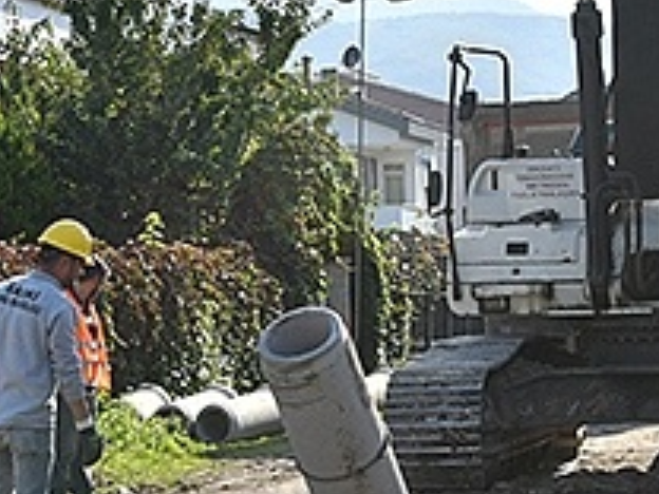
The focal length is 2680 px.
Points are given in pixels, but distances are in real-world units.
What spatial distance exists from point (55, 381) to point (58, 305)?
0.31 meters

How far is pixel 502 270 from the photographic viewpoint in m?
16.2

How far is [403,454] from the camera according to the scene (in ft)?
53.5

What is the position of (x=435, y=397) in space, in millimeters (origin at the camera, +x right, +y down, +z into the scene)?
(646, 917, 16324)

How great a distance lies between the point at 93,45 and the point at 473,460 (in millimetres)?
16779

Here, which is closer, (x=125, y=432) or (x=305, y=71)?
(x=125, y=432)

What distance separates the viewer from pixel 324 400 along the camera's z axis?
945 centimetres

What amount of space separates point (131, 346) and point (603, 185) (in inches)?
413

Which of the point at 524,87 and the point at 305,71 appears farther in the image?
the point at 305,71

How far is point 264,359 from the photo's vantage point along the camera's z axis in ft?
31.2

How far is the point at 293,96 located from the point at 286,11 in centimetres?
164

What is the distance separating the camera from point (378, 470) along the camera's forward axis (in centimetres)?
977

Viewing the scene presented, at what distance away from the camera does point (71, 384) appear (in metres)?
10.9

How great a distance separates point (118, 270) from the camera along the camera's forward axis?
82.8 feet

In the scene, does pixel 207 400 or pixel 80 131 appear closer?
pixel 207 400

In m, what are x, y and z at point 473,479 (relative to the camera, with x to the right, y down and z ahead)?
(0.88, 1.42, 16.30)

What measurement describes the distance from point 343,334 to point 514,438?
7.95 meters

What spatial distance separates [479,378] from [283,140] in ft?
55.8

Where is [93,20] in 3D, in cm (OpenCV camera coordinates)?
(-287, -275, 3244)

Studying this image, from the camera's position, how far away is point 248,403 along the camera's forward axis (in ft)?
83.9

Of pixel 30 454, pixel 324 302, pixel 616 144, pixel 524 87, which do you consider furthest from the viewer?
pixel 324 302

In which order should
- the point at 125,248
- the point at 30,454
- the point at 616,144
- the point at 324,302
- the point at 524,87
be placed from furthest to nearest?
the point at 324,302 > the point at 125,248 > the point at 524,87 > the point at 616,144 > the point at 30,454

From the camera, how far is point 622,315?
53.8ft
